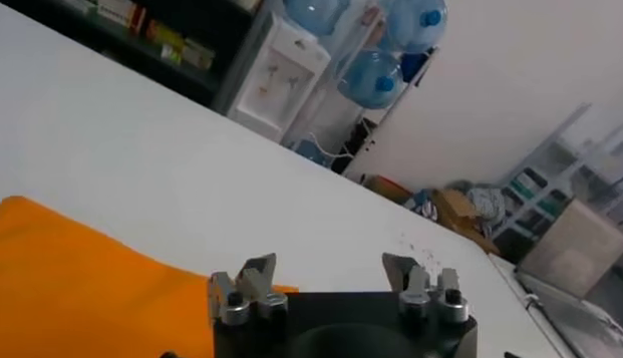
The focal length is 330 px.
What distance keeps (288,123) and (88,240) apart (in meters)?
1.415

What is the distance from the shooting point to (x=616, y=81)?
2.161 m

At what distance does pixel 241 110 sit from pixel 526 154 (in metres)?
2.135

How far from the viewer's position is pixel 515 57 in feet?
6.542

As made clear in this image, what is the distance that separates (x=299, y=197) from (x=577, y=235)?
0.793 m

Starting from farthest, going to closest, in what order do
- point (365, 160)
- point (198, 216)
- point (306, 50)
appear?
point (365, 160) → point (306, 50) → point (198, 216)

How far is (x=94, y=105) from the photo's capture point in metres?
0.435

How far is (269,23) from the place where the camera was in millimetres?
1439

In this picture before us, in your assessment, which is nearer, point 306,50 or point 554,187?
point 306,50

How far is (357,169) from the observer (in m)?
2.334

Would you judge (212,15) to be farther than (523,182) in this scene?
No

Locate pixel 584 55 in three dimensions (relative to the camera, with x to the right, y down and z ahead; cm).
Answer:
(172.2, -77.7, 203.4)

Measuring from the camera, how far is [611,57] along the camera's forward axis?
81.17 inches

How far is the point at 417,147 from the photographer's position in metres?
2.289

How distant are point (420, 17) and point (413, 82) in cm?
32.4

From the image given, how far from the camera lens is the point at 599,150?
7.737ft

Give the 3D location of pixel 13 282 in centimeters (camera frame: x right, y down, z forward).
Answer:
(-21.0, 7.3, 23.3)
